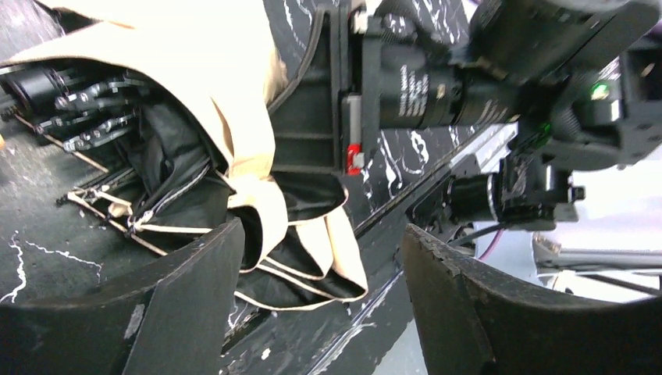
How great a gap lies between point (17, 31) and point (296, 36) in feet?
0.654

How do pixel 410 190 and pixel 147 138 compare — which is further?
pixel 410 190

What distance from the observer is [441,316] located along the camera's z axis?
99mm

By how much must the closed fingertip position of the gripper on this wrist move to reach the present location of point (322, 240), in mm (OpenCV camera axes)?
(0, 19, 102)

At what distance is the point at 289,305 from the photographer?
25.6cm

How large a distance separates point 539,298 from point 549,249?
714mm

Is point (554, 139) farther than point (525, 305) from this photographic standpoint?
Yes

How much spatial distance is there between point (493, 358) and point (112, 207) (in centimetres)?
20.0

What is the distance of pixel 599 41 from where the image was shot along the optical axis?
6.55 inches

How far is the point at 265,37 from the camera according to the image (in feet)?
0.719

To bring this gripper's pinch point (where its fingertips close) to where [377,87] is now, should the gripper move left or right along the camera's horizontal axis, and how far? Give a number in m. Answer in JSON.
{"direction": "right", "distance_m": 0.033}

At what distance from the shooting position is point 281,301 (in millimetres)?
254

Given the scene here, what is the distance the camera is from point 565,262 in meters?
0.635

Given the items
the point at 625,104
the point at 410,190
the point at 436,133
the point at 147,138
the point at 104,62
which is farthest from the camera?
the point at 436,133

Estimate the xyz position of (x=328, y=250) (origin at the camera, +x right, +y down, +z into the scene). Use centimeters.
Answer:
(0.2, 4.4, 25.2)

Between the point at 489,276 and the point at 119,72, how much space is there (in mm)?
175

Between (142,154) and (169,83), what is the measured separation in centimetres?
4.3

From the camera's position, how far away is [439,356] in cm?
10.1

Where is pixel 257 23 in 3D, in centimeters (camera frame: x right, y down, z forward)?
(-4.4, -10.8, 21.7)

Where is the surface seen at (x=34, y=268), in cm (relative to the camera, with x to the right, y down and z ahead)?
(-15.0, 4.0, 17.2)

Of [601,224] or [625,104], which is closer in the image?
[625,104]

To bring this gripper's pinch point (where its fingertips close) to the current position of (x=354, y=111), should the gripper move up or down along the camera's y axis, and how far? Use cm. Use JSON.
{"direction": "up", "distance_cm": 6.5}

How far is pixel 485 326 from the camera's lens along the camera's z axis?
72mm

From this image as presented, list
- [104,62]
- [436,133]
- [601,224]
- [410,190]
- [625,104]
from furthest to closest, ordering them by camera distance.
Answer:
[601,224], [436,133], [410,190], [625,104], [104,62]

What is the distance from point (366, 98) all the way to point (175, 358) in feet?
0.528

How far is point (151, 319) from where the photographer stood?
73mm

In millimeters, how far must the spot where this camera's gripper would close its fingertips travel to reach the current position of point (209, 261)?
53
